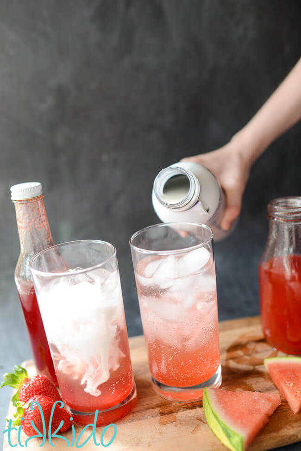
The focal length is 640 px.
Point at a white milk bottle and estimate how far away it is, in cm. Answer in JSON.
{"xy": [190, 197], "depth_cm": 57.1}
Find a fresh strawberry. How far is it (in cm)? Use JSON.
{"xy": [36, 417], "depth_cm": 54.4}
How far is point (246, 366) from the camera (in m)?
0.622
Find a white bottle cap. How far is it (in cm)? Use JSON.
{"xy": [26, 191], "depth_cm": 56.1}
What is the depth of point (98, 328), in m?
0.533
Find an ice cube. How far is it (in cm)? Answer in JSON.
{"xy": [166, 272], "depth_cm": 54.4}
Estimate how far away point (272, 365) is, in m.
0.600
